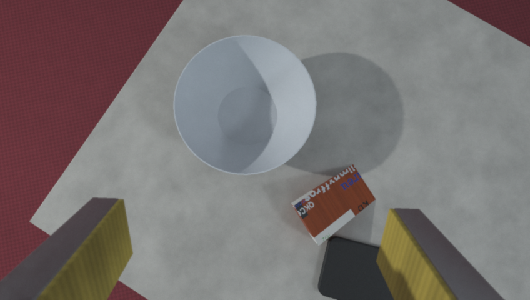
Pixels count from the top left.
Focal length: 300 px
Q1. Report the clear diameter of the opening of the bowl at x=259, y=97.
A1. 15.9 centimetres

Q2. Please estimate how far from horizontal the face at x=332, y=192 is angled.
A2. 21 deg

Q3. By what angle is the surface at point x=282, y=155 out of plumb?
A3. 27 deg

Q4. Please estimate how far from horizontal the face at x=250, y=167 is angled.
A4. 61 deg

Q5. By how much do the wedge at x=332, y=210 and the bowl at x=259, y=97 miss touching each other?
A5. 5.5 centimetres

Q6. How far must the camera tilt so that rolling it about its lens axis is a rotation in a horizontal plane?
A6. 6 deg

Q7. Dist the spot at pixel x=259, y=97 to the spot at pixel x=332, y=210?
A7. 17.4 centimetres

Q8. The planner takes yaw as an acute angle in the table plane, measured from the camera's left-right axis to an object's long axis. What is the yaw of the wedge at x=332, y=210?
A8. 32 deg

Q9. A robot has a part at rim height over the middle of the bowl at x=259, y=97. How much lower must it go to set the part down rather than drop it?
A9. 6.2 centimetres

